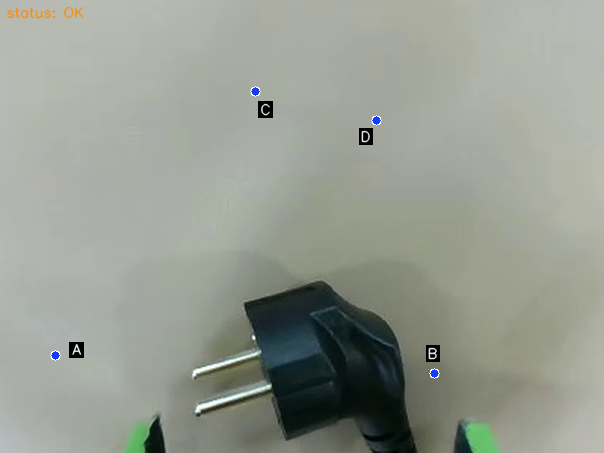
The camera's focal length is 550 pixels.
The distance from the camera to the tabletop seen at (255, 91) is 139 millimetres.
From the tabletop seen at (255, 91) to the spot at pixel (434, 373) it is 94 millimetres.
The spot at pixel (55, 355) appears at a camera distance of 156 millimetres.
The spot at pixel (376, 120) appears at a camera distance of 139 millimetres.
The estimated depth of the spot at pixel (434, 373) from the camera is 153 millimetres.
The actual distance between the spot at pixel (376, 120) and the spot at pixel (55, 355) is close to 119 millimetres.
